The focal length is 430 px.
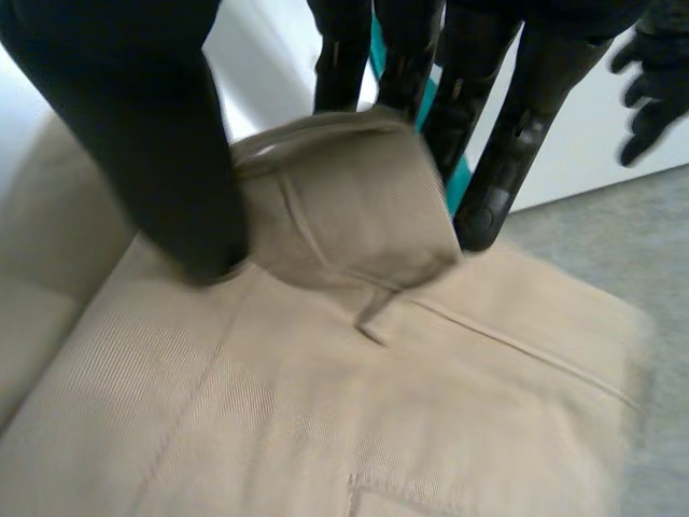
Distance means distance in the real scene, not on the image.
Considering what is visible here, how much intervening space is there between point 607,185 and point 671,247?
16.7 centimetres

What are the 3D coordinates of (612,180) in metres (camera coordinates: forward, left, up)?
(0.784, -0.506, 0.139)

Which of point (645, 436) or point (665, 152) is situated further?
point (665, 152)

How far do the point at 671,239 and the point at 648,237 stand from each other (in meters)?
0.031

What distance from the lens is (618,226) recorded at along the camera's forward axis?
2.472 feet

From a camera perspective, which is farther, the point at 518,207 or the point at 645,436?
the point at 518,207

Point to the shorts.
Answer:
(355,421)

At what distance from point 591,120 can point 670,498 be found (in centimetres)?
55.0

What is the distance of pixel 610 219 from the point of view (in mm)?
769

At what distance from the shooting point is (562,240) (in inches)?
31.45

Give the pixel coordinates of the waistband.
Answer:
(345,198)

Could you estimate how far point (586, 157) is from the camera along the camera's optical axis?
0.750 metres

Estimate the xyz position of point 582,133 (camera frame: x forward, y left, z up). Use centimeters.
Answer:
(71.1, -40.9, 20.6)

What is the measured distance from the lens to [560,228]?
815 mm

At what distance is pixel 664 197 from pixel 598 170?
11.7cm

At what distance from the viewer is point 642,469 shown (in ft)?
1.802

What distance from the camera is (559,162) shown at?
76.4 cm

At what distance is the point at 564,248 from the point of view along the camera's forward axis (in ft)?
2.583
